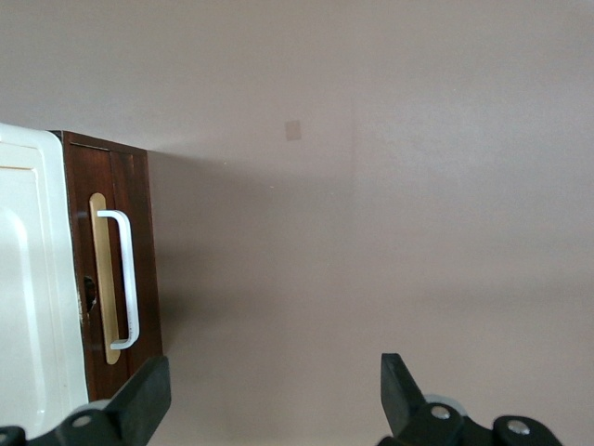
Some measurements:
In this image, the white handle at pixel x=121, y=344 sits on the gripper's left.
The forward offset of the white handle at pixel x=121, y=344 from the gripper's fingertips along the gripper's pointing direction is 26 centimetres.
Going by the hand-eye camera, the hand must shift toward the white handle at pixel x=121, y=344 down.
